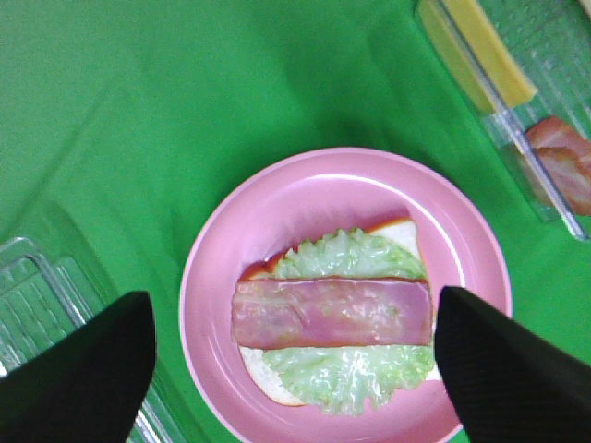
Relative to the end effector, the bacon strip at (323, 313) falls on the right.
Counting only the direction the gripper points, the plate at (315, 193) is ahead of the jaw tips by nineteen centimetres.
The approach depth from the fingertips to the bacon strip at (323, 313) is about fourteen centimetres.
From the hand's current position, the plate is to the right.
